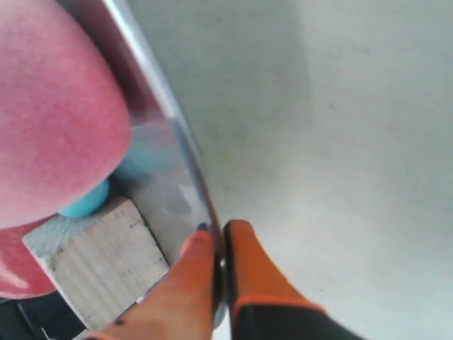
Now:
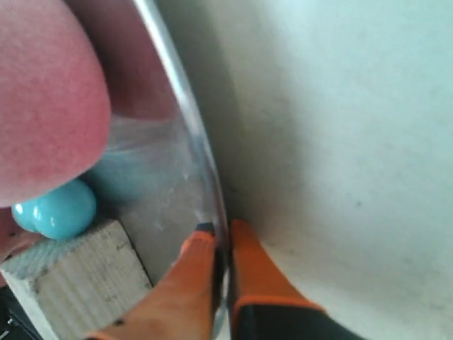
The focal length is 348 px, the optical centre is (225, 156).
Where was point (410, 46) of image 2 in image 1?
out of view
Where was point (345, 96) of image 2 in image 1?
out of view
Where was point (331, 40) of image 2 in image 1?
out of view
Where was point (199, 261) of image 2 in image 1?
on the gripper
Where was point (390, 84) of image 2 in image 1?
out of view
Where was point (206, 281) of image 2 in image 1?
on the gripper
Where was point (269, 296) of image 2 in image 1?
on the gripper
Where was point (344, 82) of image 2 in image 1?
out of view
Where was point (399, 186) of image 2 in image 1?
out of view
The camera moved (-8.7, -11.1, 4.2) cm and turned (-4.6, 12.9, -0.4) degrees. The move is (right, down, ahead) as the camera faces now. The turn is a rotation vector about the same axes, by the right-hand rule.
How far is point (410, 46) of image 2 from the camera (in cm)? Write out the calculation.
Same point in image 1: out of view, so can't triangulate
Depth by eye ≈ 7.1 cm
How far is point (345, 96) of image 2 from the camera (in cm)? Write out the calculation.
Same point in image 1: out of view, so can't triangulate
Depth by eye ≈ 8.4 cm
